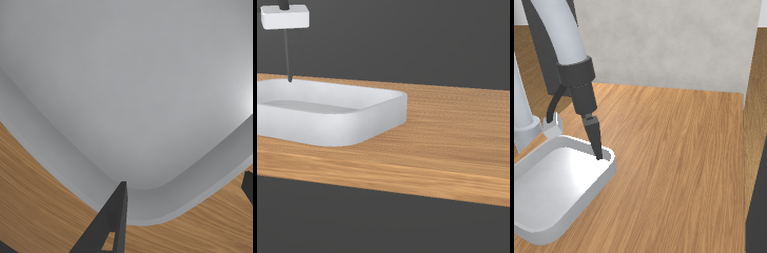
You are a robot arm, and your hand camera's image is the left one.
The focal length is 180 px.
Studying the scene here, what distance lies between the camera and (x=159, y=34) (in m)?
0.11

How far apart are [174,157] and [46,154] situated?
0.10m

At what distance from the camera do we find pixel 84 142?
0.14m

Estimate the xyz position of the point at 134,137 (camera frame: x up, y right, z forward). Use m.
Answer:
(-0.008, 0.006, 0.137)

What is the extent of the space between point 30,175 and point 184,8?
0.665 ft

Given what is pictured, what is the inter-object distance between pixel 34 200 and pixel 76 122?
0.12 m

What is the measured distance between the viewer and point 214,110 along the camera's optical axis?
122 mm

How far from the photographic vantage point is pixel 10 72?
0.436 ft

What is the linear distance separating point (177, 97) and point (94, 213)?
14.1 cm

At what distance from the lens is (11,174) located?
0.575 feet

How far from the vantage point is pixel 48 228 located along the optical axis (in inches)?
7.84

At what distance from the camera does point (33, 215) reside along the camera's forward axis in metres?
0.20

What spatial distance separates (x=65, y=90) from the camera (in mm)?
132

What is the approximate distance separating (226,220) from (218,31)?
7.22 inches

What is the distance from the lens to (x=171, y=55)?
4.51 inches

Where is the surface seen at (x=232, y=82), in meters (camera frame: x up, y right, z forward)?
(0.032, 0.076, 0.114)

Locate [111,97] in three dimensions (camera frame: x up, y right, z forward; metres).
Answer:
(0.020, -0.011, 0.130)
